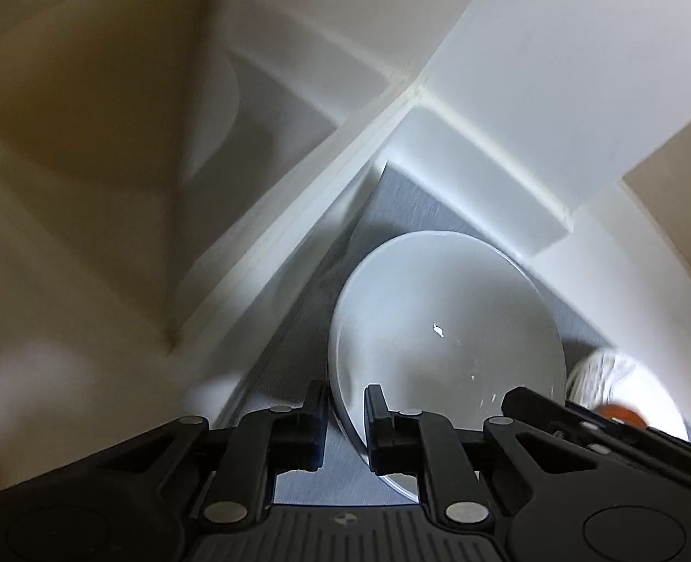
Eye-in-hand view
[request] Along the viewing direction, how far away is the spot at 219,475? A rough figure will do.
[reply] Around 0.07 meters.
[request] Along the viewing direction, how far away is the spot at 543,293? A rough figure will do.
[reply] Around 0.28 meters.
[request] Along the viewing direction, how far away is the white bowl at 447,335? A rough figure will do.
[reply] Around 0.18 meters.
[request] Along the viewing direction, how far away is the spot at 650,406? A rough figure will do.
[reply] Around 0.26 meters.
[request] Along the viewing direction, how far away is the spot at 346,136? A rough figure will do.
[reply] Around 0.18 meters.
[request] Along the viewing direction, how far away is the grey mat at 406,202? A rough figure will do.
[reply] Around 0.25 meters.
